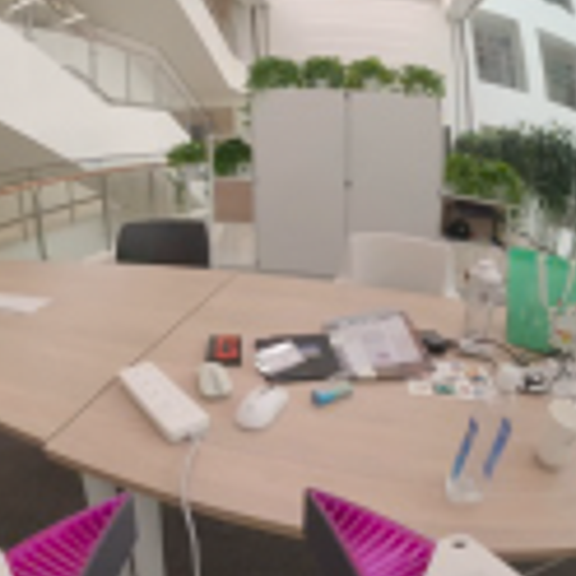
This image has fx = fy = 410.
Please report the distance between the lens and the point at (x=39, y=327). Use a full sentence.
The distance from the camera to the point at (x=39, y=327) is 38.9 inches.

Pick the nearer of the point at (x=30, y=336) and the point at (x=290, y=132). Use a full sentence.
Of the point at (x=30, y=336) and the point at (x=290, y=132), the lower depth value goes to the point at (x=30, y=336).

Depth ordering question: the point at (x=229, y=322) in front of the point at (x=132, y=355) relative to the camera?
no

Which is at a greater distance from the camera, the point at (x=536, y=383) or the point at (x=364, y=95)? Use a full sentence.
Seen from the camera, of the point at (x=536, y=383) and the point at (x=364, y=95) the further one is the point at (x=364, y=95).

What's the as-the-crow-flies distance from the point at (x=30, y=336) to the point at (x=132, y=355)? Use a full sentence.
From the point at (x=30, y=336) to the point at (x=132, y=355) it is 13.6 inches.

